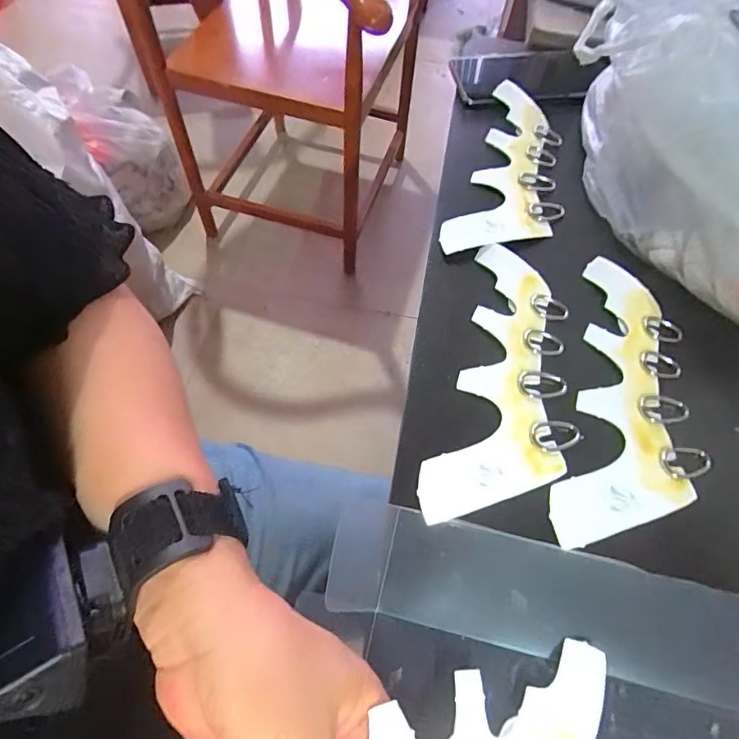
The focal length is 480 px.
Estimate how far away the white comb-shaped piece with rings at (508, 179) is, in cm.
41.9
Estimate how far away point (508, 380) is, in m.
0.322
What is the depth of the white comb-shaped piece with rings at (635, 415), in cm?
32.1
